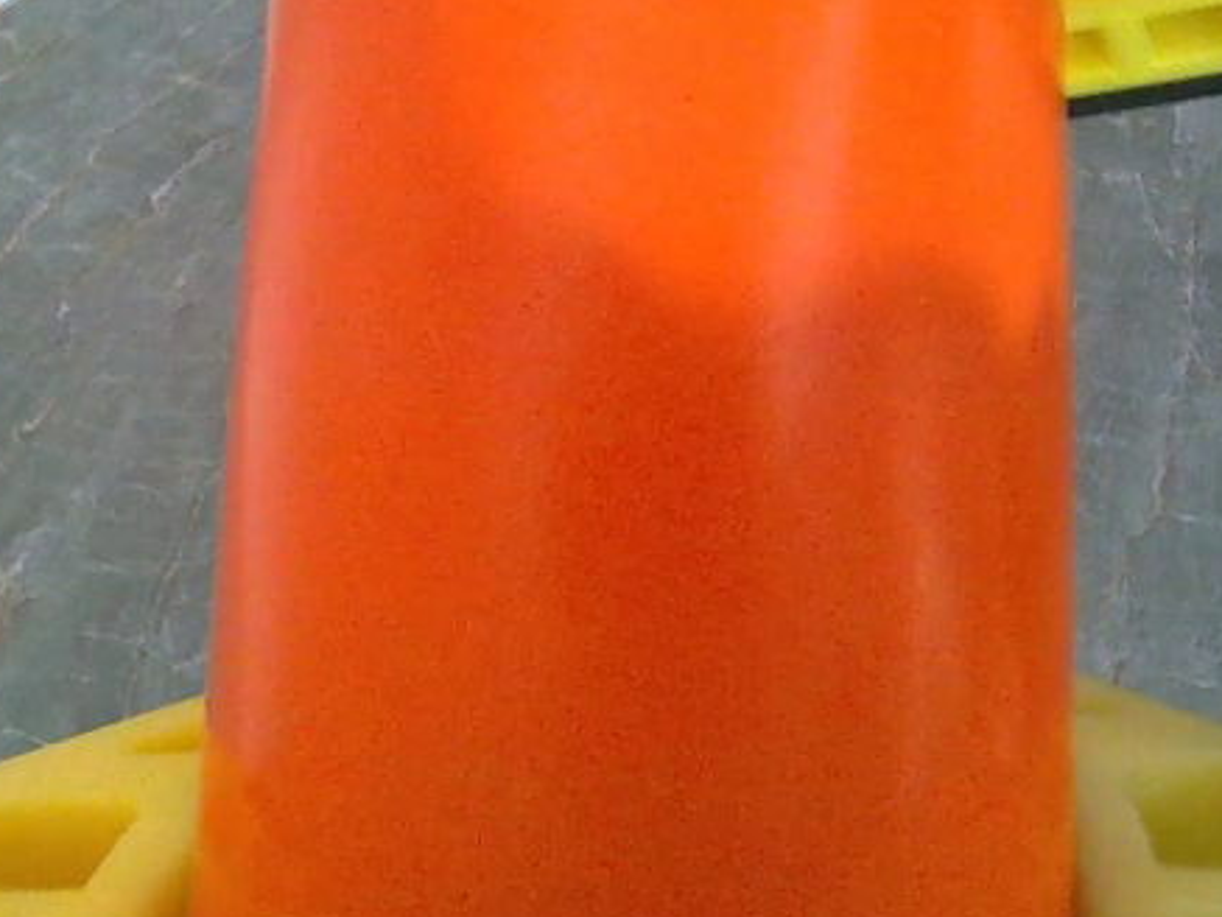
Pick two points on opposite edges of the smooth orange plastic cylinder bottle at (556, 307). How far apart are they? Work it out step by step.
Real size: about 4.9 cm
Endpoints: (247, 307), (1066, 307)
Size in pixels = 1066 - 247 = 819 px
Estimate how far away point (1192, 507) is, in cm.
28.3
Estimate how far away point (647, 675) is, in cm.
5.3
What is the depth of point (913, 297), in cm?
5.8
